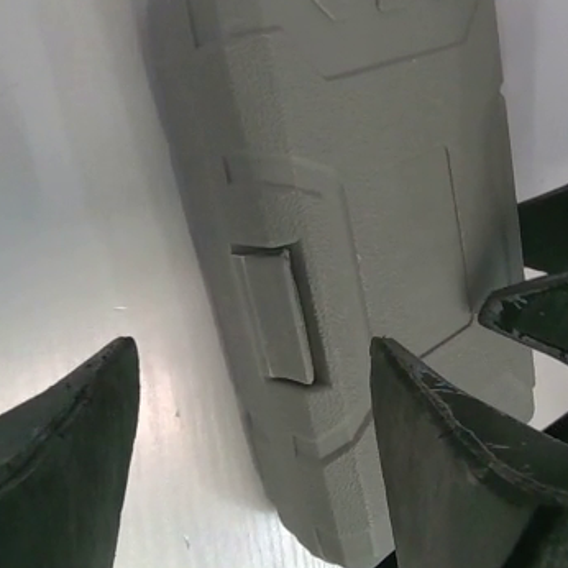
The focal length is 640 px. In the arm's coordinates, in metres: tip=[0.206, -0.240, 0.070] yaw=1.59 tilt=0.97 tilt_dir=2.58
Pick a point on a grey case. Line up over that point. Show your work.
Grey case: pixel (329, 69)
Where the gripper would land: (133, 318)
Error right in the picture ≈ 0.035 m
Error up in the picture ≈ 0.071 m
Picture right, in the arm's axes = (cos(yaw), sin(yaw)) = (cos(1.59), sin(1.59)) = (-0.019, 1.000)
Picture up, in the arm's axes = (-sin(yaw), cos(yaw)) = (-1.000, -0.019)
Move = error right × picture right + error up × picture up = 0.035 × (-0.019, 1.000) + 0.071 × (-1.000, -0.019) = (-0.072, 0.034) m
Target = tip + move = (0.206, -0.240) + (-0.072, 0.034) = (0.134, -0.206) m
Distance to move = √((-0.072)² + 0.034²) = 0.080 m
Lined up before moving (within 0.02 m)? 0.080 ≥ 0.02, so no
